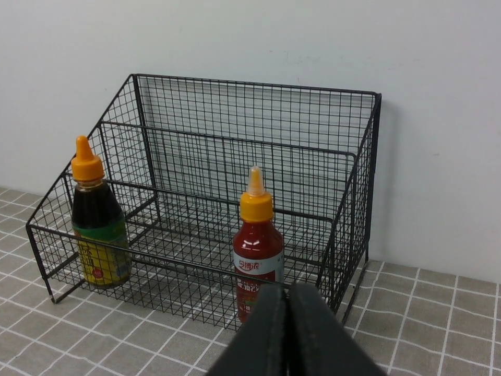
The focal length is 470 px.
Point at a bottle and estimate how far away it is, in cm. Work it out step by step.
Position in the image: (98, 217)
Opposite edges: (87, 139), (107, 288)
Span in the image = sqrt((107 - 87)^2 + (288 - 139)^2) = 150 px
Physical span: about 18.1 cm
Depth = focal length * physical span / span in the image = 470 * 18.1 / 150 = 56.7 cm
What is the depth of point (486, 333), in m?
0.54
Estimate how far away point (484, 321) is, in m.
0.56
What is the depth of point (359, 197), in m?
0.59
